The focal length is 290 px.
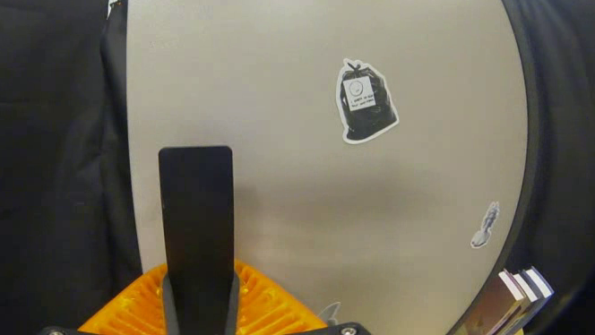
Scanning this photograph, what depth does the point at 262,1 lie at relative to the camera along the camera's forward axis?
0.601 feet

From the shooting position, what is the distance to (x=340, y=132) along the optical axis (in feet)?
0.654

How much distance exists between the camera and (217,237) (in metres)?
0.126

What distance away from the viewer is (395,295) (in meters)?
0.217

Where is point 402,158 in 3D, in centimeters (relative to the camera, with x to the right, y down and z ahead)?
(7.6, -0.5, 19.5)

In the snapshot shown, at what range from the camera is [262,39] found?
0.618 feet

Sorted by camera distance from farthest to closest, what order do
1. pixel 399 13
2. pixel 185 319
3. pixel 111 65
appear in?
pixel 111 65 > pixel 399 13 > pixel 185 319

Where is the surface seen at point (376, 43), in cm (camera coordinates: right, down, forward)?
(6.5, -9.6, 18.7)

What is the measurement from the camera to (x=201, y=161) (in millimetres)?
123

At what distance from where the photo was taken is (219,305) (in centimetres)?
12.6

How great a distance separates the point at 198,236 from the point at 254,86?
12.4 centimetres

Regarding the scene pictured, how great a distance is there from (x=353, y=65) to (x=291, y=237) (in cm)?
14.7

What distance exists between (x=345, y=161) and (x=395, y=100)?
2.42 inches

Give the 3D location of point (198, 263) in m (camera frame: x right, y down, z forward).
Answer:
(-0.044, 0.054, 0.125)

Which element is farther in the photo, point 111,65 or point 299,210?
point 111,65

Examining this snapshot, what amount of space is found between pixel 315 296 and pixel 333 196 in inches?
3.89

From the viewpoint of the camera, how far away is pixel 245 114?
7.67 inches

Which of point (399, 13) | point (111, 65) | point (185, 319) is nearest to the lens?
point (185, 319)

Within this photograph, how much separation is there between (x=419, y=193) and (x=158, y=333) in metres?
0.188

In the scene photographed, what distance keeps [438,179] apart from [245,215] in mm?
148

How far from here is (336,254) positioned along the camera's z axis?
0.696ft

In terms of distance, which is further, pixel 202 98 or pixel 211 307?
pixel 202 98

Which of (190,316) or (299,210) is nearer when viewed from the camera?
(190,316)
